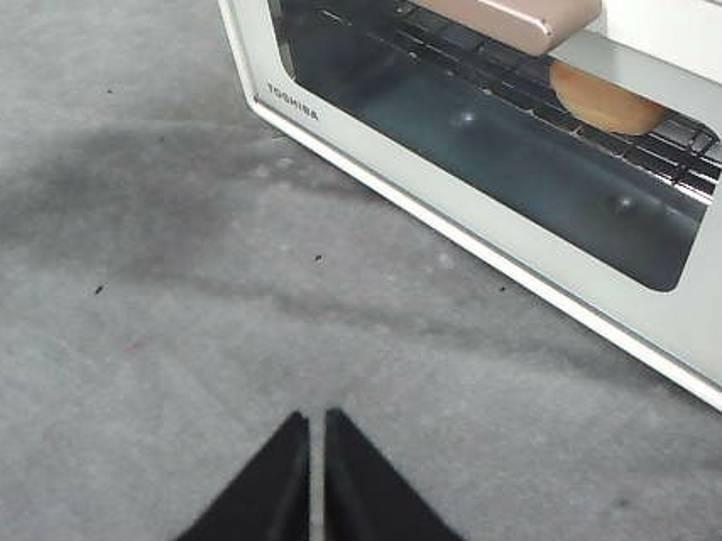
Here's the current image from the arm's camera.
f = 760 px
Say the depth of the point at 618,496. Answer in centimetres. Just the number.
33.1

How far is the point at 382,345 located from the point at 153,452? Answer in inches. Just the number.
4.8

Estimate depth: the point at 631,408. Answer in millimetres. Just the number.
353

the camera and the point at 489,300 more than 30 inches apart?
no

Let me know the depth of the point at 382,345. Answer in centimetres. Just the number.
38.5

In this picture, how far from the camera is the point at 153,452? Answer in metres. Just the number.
0.362

